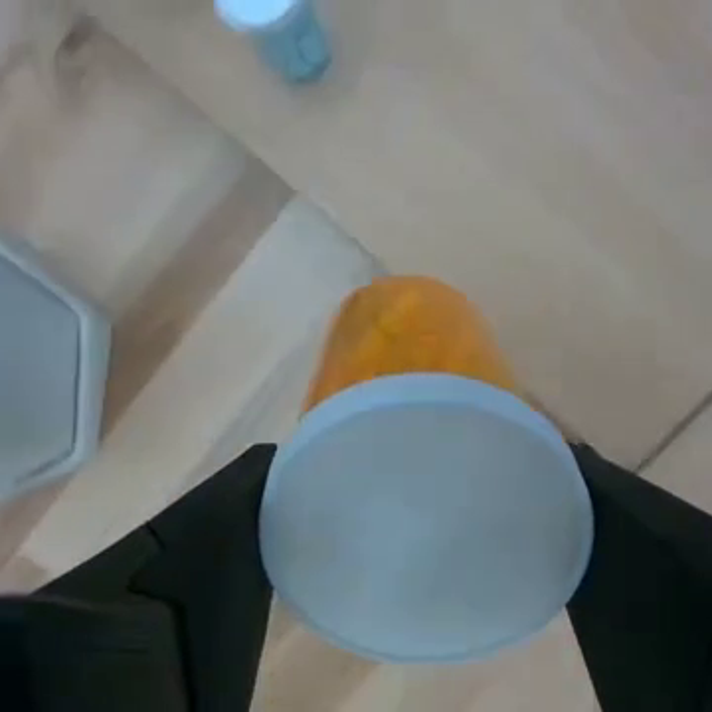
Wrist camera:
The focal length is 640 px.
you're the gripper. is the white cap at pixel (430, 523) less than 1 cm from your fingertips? no
